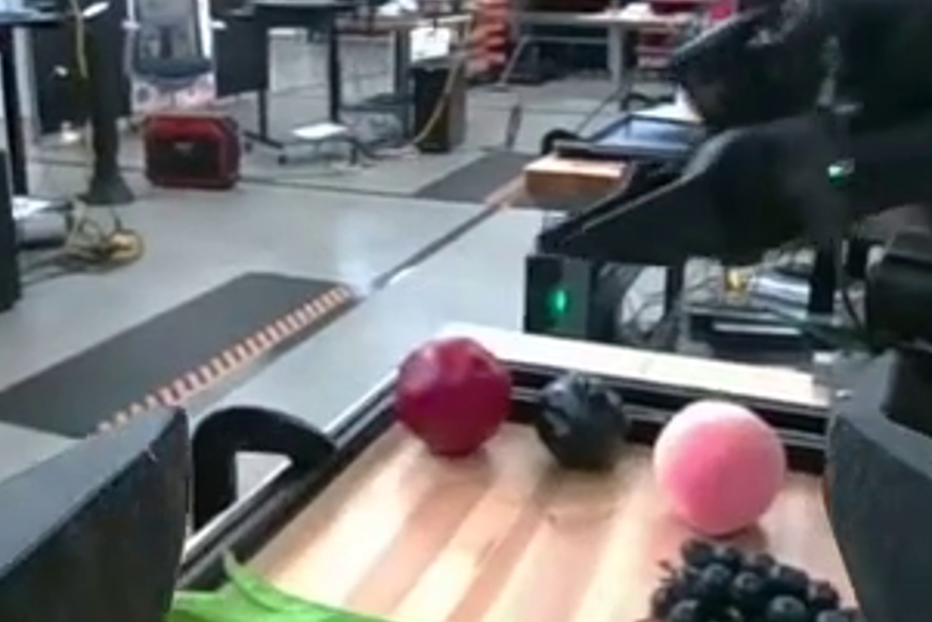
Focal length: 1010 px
Determine the physical width of the red apple seen at (450, 403).
[a] 0.079 m
[b] 0.049 m
[c] 0.128 m
Answer: a
What's the actual width across the fruit seen at (580, 413)?
[a] 0.122 m
[b] 0.031 m
[c] 0.061 m
[d] 0.015 m
Answer: c
How far is the fruit seen at (580, 413) located from the red apple seen at (450, 403)?
[a] 0.088 m
[b] 0.042 m
Answer: a
